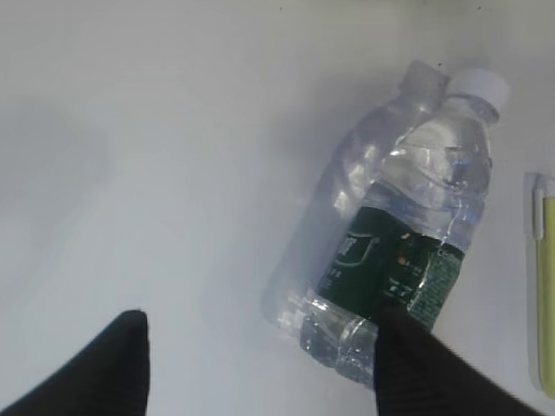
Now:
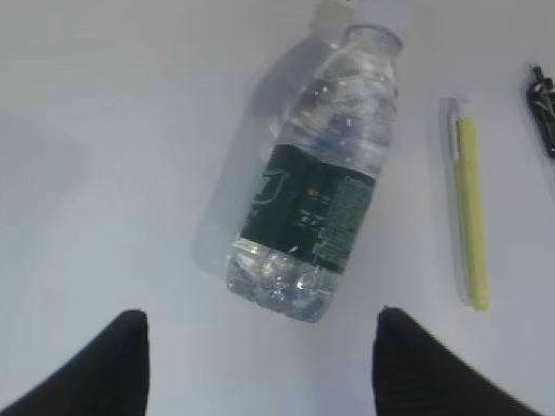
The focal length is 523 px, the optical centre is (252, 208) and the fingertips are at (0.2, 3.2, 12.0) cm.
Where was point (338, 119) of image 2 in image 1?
[431, 187]
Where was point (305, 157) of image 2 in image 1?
[396, 223]
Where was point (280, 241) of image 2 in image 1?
[364, 308]
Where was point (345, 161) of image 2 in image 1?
[436, 232]
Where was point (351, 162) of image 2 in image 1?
[443, 233]
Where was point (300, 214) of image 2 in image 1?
[389, 283]
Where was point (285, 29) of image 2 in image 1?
[375, 87]
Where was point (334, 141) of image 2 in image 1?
[426, 209]
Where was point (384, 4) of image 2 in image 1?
[485, 77]
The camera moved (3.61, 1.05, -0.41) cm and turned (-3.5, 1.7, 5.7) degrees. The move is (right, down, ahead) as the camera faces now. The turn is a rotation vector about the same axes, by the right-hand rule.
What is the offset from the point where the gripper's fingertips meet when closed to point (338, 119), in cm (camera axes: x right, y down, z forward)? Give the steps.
Match in image 1: (431, 187)
Lens distortion: small
Without the rotation = (431, 187) rotated by (3.5, -1.7, -5.7) degrees = (410, 138)
Parallax in x = 410 - 338 = 72 px
Pixels from centre = 410 - 252 = 158 px
Depth = (focal length × move right - pixels from centre × move ahead) / parallax = (523 × 3.61 - 158 × (-0.41)) / 72 = (1888.03 - (-64.78)) / 72 = 1952.81 / 72 = 27.1 cm
Right of the camera = (x - centre x) × depth / focal length = (338 - 252) × 27.1 / 523 = 4.5 cm
Down from the camera = (y - centre y) × depth / focal length = (119 - 208) × 27.1 / 523 = -4.6 cm
From the fingertips = (right, down, depth) - fingertips = (4.5, -4.6, 27.1) - (0.2, 3.2, 12.0) = (4.3, -7.8, 15.1) cm
Between the fingers? no
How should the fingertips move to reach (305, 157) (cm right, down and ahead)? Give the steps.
Match in image 1: (396, 223)
Lens distortion: small
Without the rotation = (396, 223) rotated by (3.5, -1.7, -5.7) degrees = (379, 178)
Parallax in x = 379 - 305 = 74 px
Pixels from centre = 379 - 252 = 127 px
Depth = (focal length × move right - pixels from centre × move ahead) / parallax = (523 × 3.61 - 127 × (-0.41)) / 74 = (1888.03 - (-52.07)) / 74 = 1940.1 / 74 = 26.2 cm
Right of the camera = (x - centre x) × depth / focal length = (305 - 252) × 26.2 / 523 = 2.7 cm
Down from the camera = (y - centre y) × depth / focal length = (157 - 208) × 26.2 / 523 = -2.6 cm
From the fingertips = (right, down, depth) - fingertips = (2.7, -2.6, 26.2) - (0.2, 3.2, 12.0) = (2.5, -5.8, 14.2) cm
Between the fingers? no
